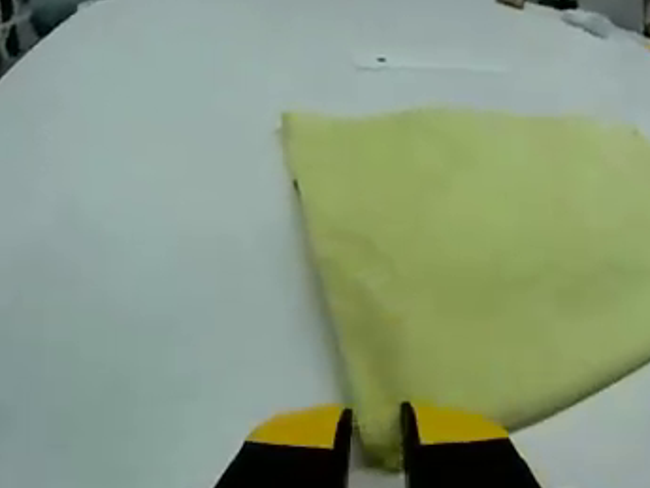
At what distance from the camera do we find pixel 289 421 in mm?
101

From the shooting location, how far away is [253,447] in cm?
8.8

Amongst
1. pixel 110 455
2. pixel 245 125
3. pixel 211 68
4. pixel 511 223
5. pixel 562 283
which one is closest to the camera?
pixel 110 455

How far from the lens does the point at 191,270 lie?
0.589 feet

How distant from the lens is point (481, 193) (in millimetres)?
215

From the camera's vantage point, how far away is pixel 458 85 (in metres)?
0.34

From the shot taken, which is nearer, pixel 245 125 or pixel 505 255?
pixel 505 255

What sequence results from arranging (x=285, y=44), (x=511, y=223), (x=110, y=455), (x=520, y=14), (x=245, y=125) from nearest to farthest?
(x=110, y=455) < (x=511, y=223) < (x=245, y=125) < (x=285, y=44) < (x=520, y=14)

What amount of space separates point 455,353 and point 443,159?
0.14 meters

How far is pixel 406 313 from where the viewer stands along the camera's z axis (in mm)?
156

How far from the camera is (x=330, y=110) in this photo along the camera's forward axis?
0.29 metres

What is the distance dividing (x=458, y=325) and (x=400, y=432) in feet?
0.17

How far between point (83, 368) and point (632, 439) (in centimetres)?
23.1

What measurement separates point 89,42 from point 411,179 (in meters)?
0.51

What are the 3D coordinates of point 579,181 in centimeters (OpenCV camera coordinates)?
(17.3, -4.2, 23.2)

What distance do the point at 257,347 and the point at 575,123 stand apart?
0.33 m

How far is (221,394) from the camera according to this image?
139mm

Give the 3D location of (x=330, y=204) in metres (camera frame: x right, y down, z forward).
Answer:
(0.003, -0.020, 0.205)

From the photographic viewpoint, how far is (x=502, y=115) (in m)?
0.29

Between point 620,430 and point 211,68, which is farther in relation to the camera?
point 211,68

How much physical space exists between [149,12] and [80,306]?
0.58 m

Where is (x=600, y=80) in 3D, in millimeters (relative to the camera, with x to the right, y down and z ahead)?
(390, -237, 441)

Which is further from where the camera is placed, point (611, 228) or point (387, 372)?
point (611, 228)
